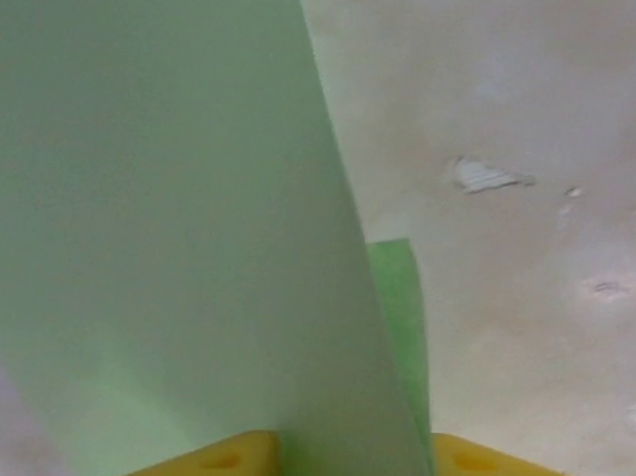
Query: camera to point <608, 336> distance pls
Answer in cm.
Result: 9.8
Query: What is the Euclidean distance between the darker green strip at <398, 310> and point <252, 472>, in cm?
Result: 3.9
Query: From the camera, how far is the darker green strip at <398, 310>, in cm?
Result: 10.2
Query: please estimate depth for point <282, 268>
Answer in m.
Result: 0.103
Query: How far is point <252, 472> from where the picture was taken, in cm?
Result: 7.6
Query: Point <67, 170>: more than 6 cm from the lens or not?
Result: Yes.
